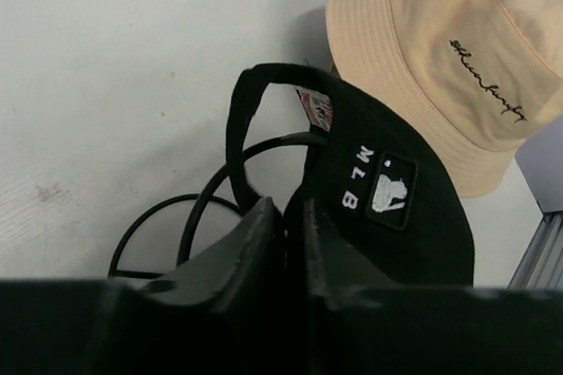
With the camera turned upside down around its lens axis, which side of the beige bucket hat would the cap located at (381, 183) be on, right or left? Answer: right
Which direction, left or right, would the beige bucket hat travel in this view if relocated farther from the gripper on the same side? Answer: right
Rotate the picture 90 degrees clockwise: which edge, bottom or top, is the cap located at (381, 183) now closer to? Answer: bottom
